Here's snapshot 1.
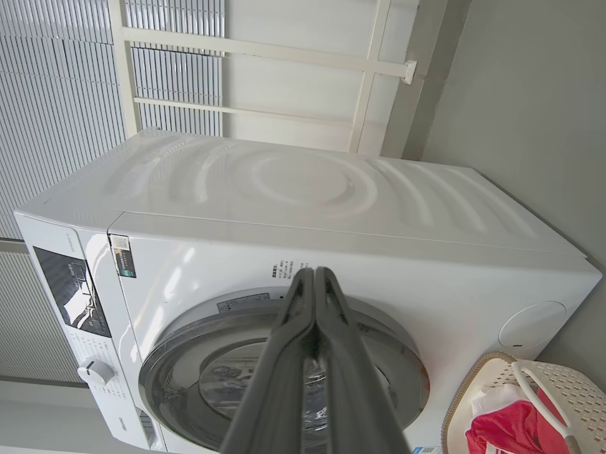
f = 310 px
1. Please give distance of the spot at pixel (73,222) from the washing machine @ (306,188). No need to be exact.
34 centimetres
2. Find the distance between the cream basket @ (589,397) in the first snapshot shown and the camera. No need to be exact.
37 centimetres
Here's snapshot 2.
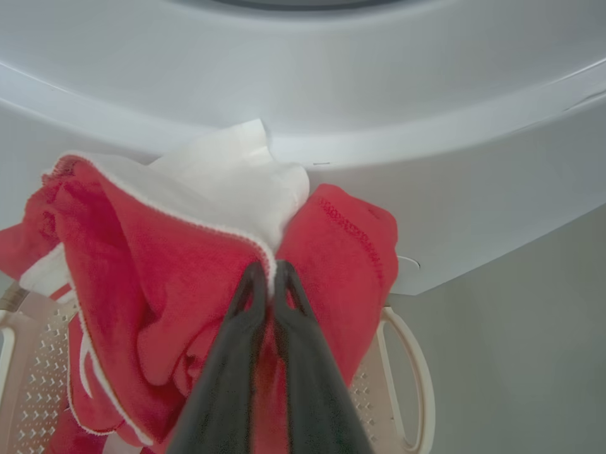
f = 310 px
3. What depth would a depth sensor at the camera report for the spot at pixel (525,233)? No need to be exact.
29 centimetres
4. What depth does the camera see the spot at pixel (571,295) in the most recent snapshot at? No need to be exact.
59 centimetres
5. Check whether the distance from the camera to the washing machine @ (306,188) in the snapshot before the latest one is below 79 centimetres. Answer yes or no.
yes
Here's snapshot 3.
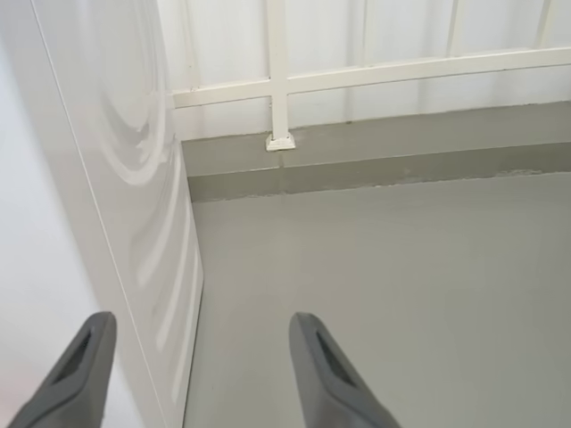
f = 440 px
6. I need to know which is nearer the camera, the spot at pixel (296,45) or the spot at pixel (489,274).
the spot at pixel (489,274)
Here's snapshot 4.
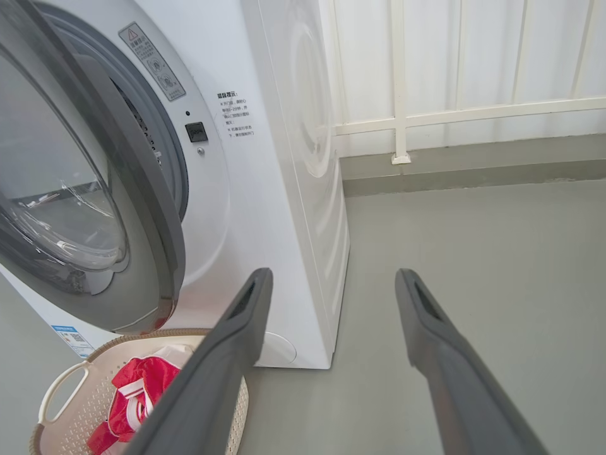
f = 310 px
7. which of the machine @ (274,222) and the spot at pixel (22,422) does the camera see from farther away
the spot at pixel (22,422)
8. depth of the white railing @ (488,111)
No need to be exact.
108 centimetres
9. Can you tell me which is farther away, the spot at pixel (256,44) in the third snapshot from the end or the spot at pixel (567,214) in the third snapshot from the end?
the spot at pixel (567,214) in the third snapshot from the end
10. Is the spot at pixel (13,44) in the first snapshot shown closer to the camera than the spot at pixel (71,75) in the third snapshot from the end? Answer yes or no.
no
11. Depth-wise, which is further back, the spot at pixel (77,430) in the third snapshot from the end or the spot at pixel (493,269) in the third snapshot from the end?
the spot at pixel (493,269) in the third snapshot from the end
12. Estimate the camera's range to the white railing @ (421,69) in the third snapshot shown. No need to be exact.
117 centimetres
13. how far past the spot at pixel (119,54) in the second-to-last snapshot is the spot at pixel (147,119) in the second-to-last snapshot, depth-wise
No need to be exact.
9 centimetres
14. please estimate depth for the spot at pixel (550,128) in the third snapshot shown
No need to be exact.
121 centimetres
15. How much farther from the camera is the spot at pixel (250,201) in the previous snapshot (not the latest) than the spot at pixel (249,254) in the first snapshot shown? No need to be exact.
71 centimetres
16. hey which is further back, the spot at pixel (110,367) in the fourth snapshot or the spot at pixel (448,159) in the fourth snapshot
the spot at pixel (448,159) in the fourth snapshot
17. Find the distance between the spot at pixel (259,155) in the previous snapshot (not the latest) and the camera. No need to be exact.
116 centimetres
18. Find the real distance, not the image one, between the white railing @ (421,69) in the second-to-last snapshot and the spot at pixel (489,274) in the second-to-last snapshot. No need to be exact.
56 centimetres
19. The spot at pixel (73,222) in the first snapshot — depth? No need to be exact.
39 centimetres
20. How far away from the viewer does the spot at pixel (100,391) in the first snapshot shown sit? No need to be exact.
58 centimetres
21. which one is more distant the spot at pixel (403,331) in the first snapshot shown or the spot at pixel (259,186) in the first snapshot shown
the spot at pixel (259,186) in the first snapshot shown
